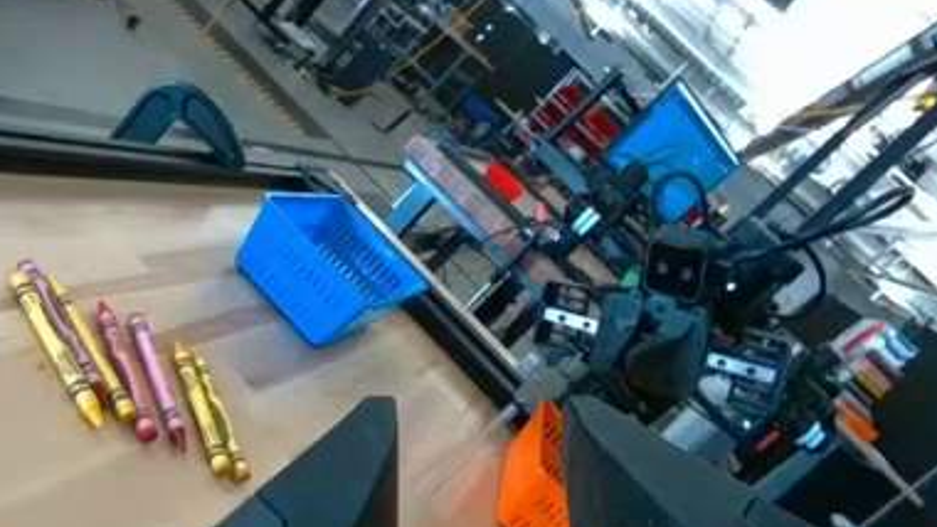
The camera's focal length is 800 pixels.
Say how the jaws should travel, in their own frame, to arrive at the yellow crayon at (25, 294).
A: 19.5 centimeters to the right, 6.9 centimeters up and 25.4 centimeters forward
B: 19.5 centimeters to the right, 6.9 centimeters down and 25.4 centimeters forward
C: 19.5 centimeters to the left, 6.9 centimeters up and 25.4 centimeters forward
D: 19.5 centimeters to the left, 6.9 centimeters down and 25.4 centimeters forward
D
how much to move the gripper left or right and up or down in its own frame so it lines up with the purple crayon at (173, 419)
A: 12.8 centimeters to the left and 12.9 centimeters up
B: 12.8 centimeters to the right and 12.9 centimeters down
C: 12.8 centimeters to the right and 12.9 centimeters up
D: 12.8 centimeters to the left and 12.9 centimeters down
D
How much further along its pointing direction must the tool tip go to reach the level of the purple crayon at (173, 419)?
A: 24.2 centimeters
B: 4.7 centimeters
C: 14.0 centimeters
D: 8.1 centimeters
A
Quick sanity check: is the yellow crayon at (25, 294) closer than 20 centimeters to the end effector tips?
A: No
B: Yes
A
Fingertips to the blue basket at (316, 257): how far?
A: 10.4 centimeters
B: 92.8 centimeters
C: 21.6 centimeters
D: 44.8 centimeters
D
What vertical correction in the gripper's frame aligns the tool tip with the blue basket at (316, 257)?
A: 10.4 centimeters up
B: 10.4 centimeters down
B
